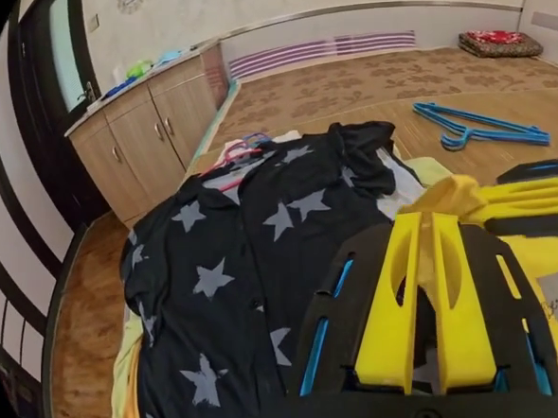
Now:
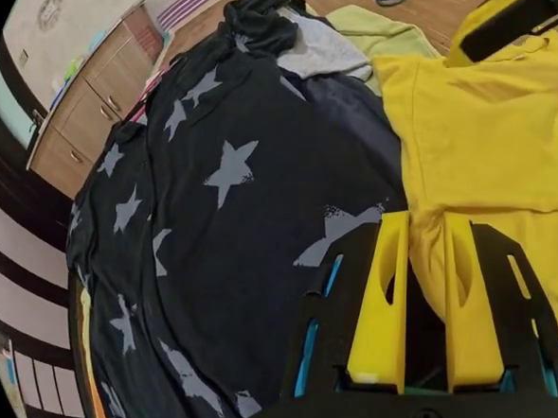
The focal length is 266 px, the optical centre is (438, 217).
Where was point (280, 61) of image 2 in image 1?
[378, 203]
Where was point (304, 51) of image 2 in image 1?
[396, 198]
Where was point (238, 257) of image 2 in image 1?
hidden
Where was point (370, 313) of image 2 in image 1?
moved
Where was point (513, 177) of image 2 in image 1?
hidden
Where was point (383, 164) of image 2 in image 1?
hidden
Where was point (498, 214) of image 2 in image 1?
hidden
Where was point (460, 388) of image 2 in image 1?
on the gripper
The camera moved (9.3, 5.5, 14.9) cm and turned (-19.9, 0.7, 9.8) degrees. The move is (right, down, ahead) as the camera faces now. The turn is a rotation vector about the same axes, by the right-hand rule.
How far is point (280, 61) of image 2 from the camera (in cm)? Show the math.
Same point in image 1: (378, 203)
Lens distortion: too large to triangulate
Depth: about 30.3 cm
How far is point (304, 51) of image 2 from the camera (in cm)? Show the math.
Same point in image 1: (396, 198)
Lens distortion: too large to triangulate
Depth: about 32.5 cm
